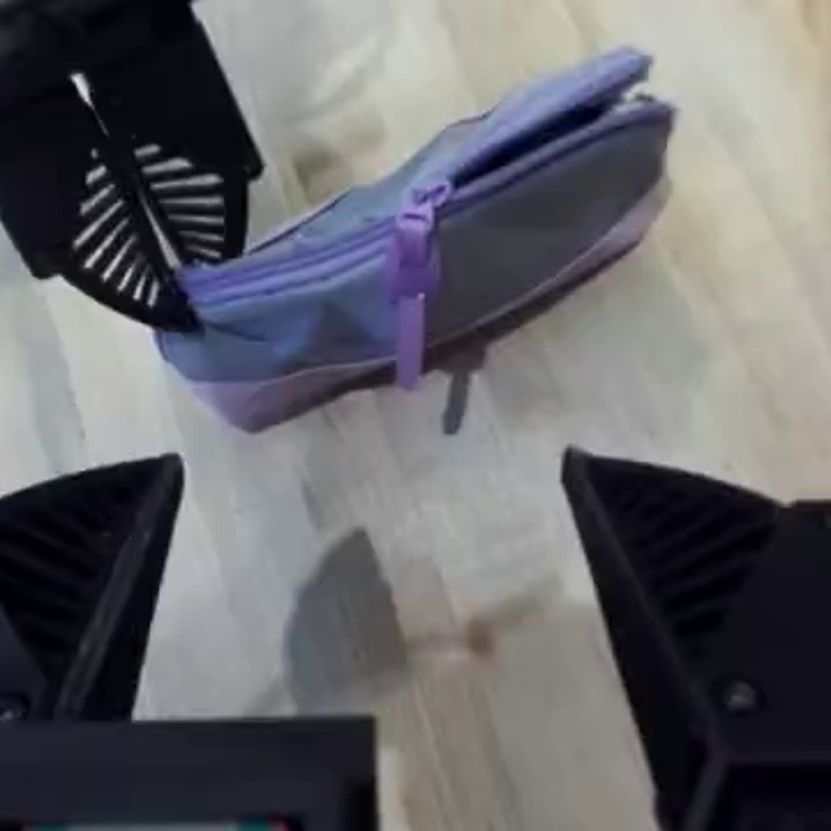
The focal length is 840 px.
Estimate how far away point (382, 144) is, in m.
0.401
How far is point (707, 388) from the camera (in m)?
0.349
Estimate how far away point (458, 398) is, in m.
0.369
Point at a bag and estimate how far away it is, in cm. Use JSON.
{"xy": [377, 292], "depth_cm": 29.4}
